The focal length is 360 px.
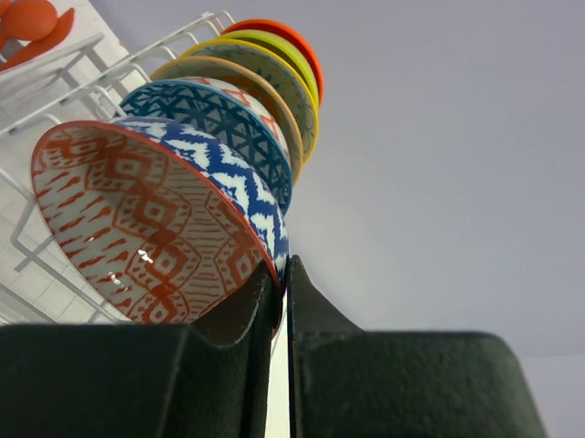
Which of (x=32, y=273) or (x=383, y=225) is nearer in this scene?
(x=32, y=273)

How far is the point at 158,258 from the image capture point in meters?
0.189

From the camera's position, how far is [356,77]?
52.4cm

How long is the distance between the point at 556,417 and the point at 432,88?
78.8 cm

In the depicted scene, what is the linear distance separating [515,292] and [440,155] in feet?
1.264

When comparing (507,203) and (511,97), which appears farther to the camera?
(507,203)

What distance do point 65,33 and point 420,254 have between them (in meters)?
0.667

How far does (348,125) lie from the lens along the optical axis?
57.8 cm

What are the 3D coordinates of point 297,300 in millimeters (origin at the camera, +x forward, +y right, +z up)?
(96, 0, -21)

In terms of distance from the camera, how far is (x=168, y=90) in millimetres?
189

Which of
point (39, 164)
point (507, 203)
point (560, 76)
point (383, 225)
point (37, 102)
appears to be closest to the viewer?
point (39, 164)

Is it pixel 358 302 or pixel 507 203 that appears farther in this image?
pixel 358 302

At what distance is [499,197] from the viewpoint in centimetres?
60.6

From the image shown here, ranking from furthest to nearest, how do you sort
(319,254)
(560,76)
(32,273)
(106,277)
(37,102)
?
(319,254)
(560,76)
(37,102)
(32,273)
(106,277)

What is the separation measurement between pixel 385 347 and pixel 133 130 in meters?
0.117

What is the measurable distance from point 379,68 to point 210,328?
0.513 metres

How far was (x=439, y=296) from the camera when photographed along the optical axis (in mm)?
808

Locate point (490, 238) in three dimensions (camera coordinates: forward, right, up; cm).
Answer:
(66.8, 36.2, -3.2)

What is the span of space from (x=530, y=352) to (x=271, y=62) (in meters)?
0.975

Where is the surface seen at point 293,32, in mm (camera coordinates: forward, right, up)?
(302, -4, 162)

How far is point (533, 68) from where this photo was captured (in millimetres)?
468

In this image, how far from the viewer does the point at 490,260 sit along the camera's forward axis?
0.705m

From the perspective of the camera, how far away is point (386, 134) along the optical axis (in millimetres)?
574
